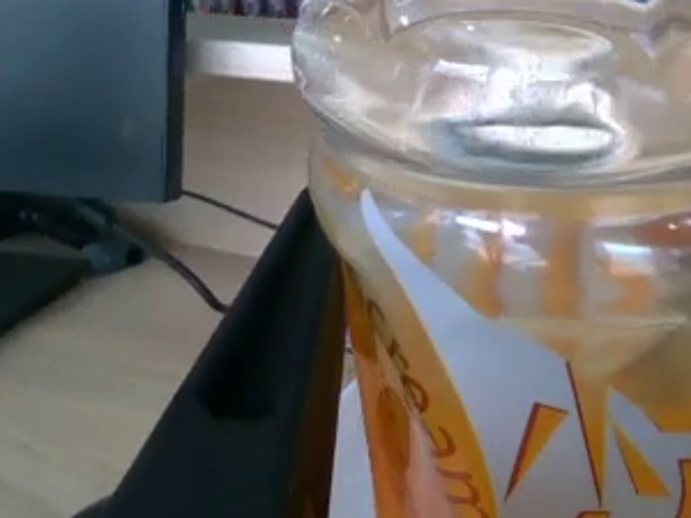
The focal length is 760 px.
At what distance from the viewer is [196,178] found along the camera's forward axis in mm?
563

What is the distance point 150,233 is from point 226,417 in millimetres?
540

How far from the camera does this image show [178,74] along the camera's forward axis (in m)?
0.384

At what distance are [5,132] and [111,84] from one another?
2.55 inches

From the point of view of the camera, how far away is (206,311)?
0.509 metres

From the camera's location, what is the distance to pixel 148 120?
38.4cm

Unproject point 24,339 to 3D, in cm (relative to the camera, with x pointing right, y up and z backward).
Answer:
(-18.7, -4.7, -48.5)

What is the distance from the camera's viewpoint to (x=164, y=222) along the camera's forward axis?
1.955 feet

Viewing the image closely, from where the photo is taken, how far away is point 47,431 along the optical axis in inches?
15.74

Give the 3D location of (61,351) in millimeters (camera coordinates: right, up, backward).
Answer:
(-162, -52, -472)

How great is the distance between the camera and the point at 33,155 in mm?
406

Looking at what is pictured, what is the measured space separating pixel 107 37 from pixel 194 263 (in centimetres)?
21.6

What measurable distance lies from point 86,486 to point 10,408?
8.7 cm

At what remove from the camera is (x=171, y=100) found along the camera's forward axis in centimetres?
38.2

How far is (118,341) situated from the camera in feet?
1.561

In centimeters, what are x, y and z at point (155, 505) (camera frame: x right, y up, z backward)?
(-1.6, -2.2, -7.2)

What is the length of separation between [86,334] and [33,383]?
51mm
